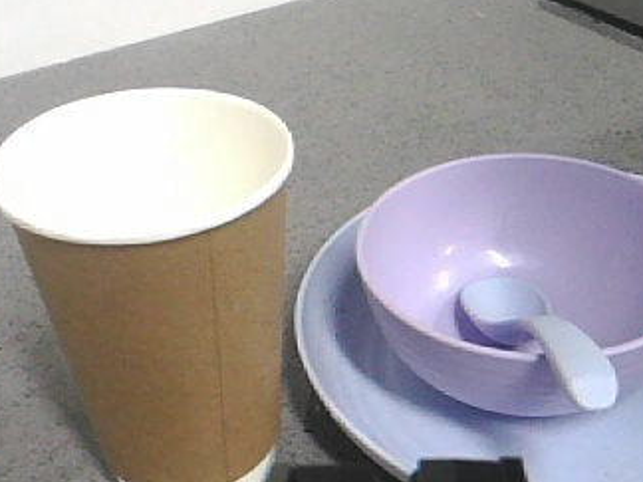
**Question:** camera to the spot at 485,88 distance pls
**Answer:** 63 centimetres

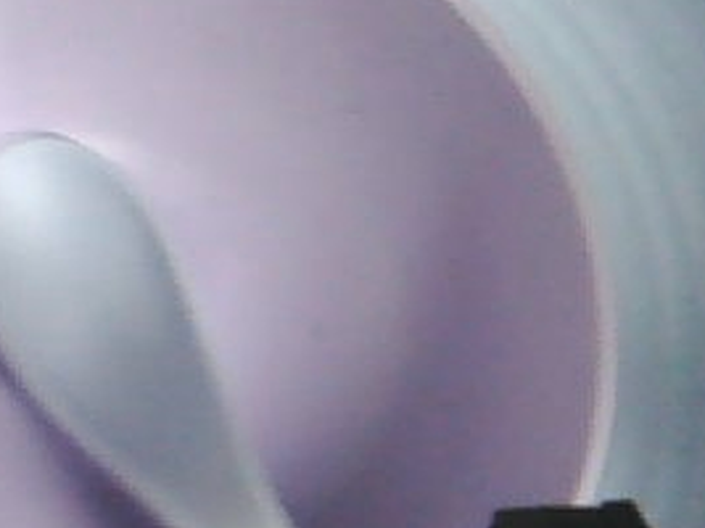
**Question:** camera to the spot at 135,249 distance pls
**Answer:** 24 centimetres

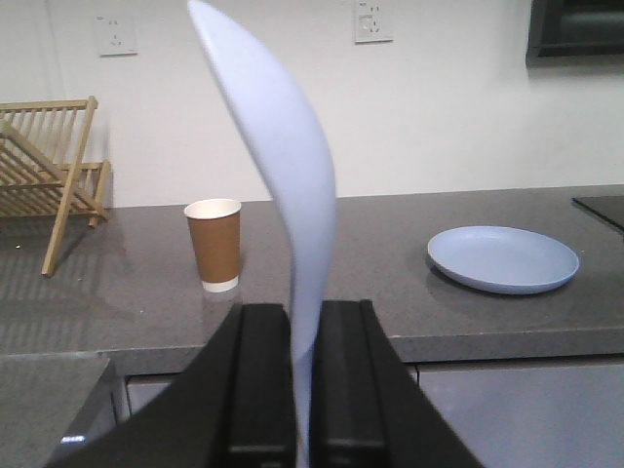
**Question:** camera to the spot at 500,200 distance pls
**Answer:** 111 centimetres

